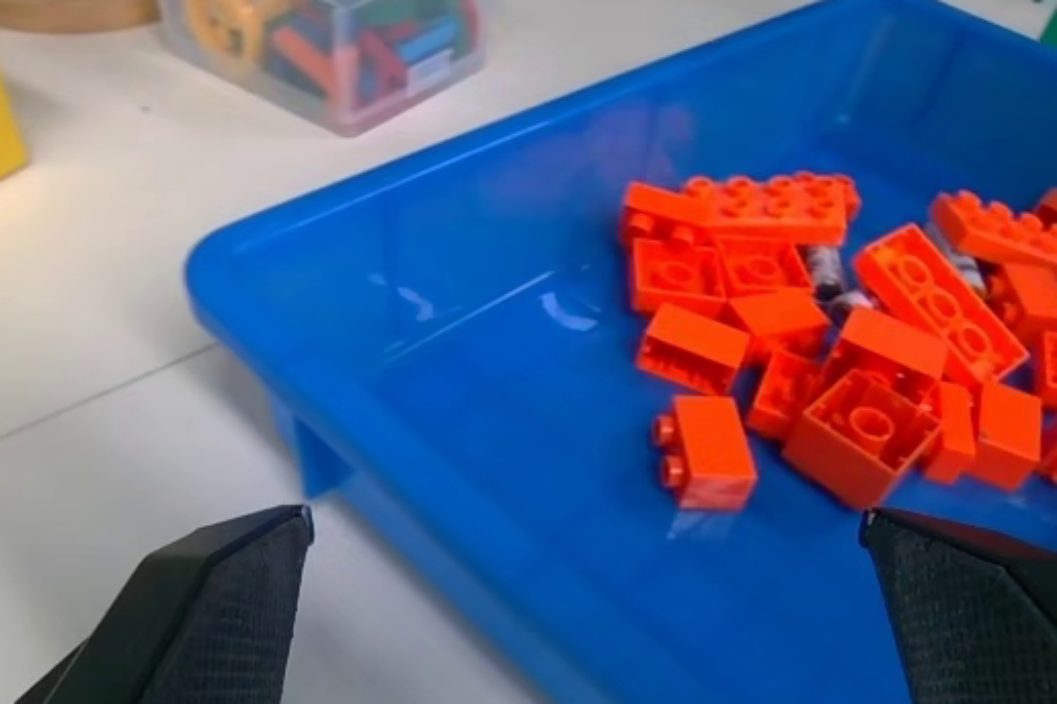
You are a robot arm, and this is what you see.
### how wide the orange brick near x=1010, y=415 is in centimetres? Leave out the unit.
1.9

